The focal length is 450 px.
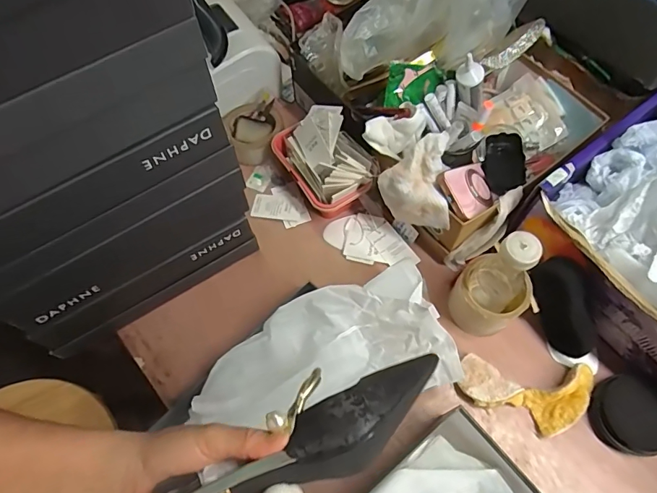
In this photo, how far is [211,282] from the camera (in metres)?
0.670

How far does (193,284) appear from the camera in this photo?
2.146ft

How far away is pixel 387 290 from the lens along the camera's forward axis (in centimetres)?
54.6

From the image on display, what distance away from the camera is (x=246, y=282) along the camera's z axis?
675 millimetres

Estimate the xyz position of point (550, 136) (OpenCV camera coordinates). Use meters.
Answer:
(0.344, -0.171, 0.696)

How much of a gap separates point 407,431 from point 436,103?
0.432 meters

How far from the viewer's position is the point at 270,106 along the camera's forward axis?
2.512ft

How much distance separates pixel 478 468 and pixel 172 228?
44.0 centimetres

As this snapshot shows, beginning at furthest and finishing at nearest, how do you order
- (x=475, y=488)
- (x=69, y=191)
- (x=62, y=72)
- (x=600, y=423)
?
(x=600, y=423) > (x=475, y=488) > (x=69, y=191) > (x=62, y=72)

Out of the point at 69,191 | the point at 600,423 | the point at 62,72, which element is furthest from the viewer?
the point at 600,423

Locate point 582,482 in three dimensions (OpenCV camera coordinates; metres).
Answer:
(0.307, 0.285, 0.541)

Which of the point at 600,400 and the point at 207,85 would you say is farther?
the point at 600,400

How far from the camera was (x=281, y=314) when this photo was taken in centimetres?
58.8

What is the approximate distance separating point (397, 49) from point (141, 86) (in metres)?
0.409

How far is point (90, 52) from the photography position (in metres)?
0.331

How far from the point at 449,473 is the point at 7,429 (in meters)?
0.405

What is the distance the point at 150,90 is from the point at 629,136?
547 millimetres

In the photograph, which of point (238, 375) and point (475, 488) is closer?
point (475, 488)

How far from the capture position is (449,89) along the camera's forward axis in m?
0.634

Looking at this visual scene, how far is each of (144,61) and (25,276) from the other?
0.255 m

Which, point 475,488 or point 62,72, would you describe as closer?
point 62,72

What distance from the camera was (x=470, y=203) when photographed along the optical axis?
59.3 cm

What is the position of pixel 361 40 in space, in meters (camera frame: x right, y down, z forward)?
(0.048, -0.297, 0.651)
